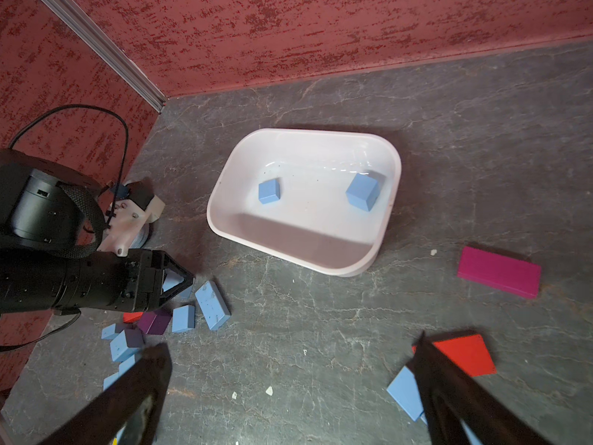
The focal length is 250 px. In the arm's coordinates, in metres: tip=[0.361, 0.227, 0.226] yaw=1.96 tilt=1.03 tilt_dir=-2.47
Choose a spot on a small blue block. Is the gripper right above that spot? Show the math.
Small blue block: at (363, 190)
Spot straight below the gripper: (372, 364)
Offset right in the image ≈ 0.021 m, after correcting for the viewing angle (in raw pixels, the point is left of the landing spot)
Offset up in the image ≈ 0.175 m
Image right, in the arm's axes = (cos(yaw), sin(yaw)) = (cos(1.96), sin(1.96)) = (-0.379, 0.925)
Image up, in the arm's axes = (-sin(yaw), cos(yaw)) = (-0.925, -0.379)
Move = offset right · image right + offset up · image up = 0.021 · (-0.379, 0.925) + 0.175 · (-0.925, -0.379) = (-0.170, -0.047) m
Goal = tip + move = (0.361, 0.227) + (-0.170, -0.047) = (0.191, 0.180) m
Length of the move = √((-0.170)² + (-0.047)²) = 0.176 m
Lined up (within 0.02 m)? 0.176 ≥ 0.02, so no
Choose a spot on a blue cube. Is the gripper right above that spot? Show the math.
Blue cube: at (269, 189)
Spot straight below the gripper: (372, 364)
Offset right in the image ≈ -0.117 m
Offset up in the image ≈ 0.221 m
Image right, in the arm's axes = (cos(yaw), sin(yaw)) = (cos(1.96), sin(1.96)) = (-0.379, 0.925)
Image up, in the arm's axes = (-sin(yaw), cos(yaw)) = (-0.925, -0.379)
Move = offset right · image right + offset up · image up = -0.117 · (-0.379, 0.925) + 0.221 · (-0.925, -0.379) = (-0.160, -0.192) m
Goal = tip + move = (0.361, 0.227) + (-0.160, -0.192) = (0.201, 0.035) m
Length of the move = √((-0.160)² + (-0.192)²) = 0.250 m
Lined up (within 0.02 m)? 0.250 ≥ 0.02, so no
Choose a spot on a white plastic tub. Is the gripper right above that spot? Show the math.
White plastic tub: at (309, 227)
Spot straight below the gripper: (372, 364)
Offset right in the image ≈ -0.061 m
Offset up in the image ≈ 0.157 m
Image right, in the arm's axes = (cos(yaw), sin(yaw)) = (cos(1.96), sin(1.96)) = (-0.379, 0.925)
Image up, in the arm's axes = (-sin(yaw), cos(yaw)) = (-0.925, -0.379)
Move = offset right · image right + offset up · image up = -0.061 · (-0.379, 0.925) + 0.157 · (-0.925, -0.379) = (-0.122, -0.116) m
Goal = tip + move = (0.361, 0.227) + (-0.122, -0.116) = (0.239, 0.111) m
Length of the move = √((-0.122)² + (-0.116)²) = 0.168 m
Lined up (within 0.02 m)? 0.168 ≥ 0.02, so no
